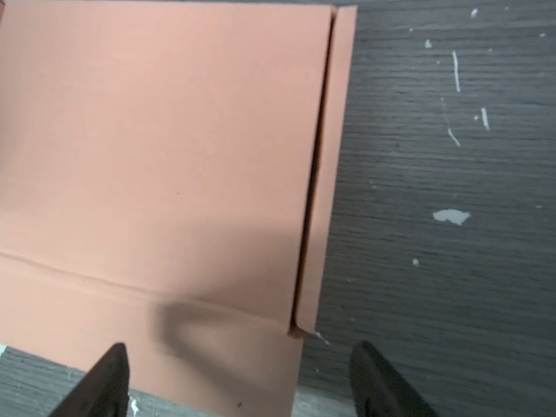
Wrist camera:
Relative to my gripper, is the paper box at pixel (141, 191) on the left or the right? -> left
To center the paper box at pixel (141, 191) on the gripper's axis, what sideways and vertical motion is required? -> left: 1.3 in, then up: 1.3 in
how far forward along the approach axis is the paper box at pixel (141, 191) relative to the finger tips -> 1.4 in
